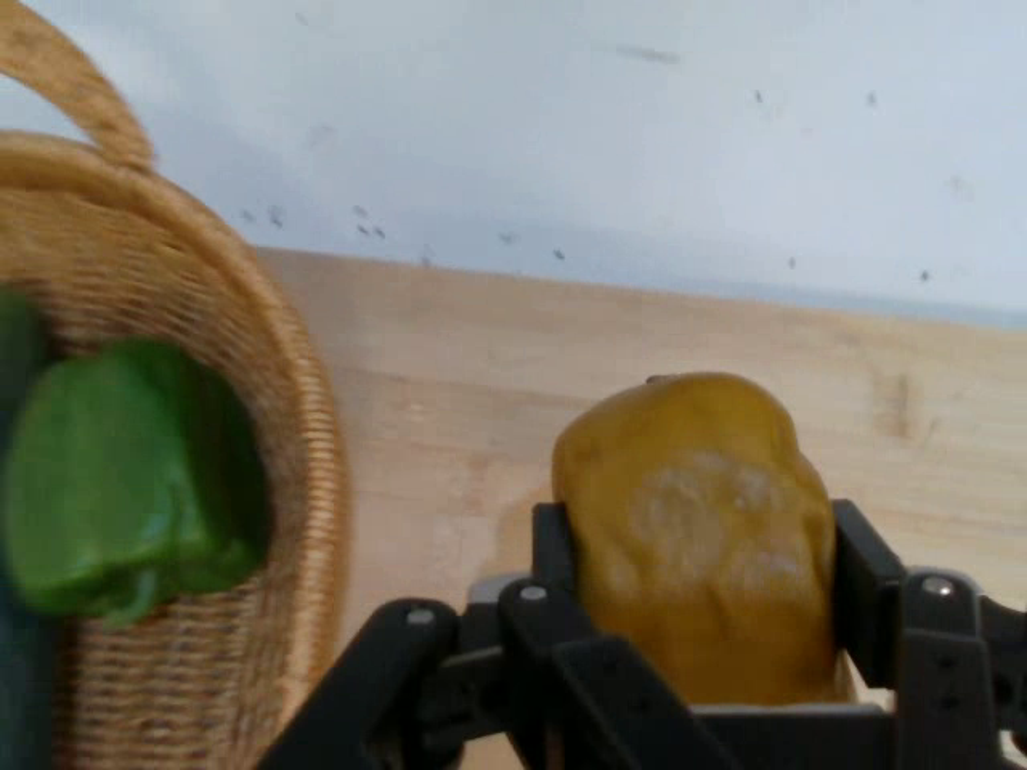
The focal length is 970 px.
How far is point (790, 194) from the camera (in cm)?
37.9
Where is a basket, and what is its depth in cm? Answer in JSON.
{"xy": [116, 252], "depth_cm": 35.3}
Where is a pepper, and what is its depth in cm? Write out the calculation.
Location: (137, 501)
Edges: (83, 357), (164, 601)
Size in pixels = sqrt((164 - 83)^2 + (601 - 357)^2) = 257 px
Physical size: about 8.0 cm
Depth = focal length * physical size / size in pixels = 970 * 8.0 / 257 = 30.2 cm
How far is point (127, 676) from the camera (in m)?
0.33
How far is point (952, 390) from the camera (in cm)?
33.7
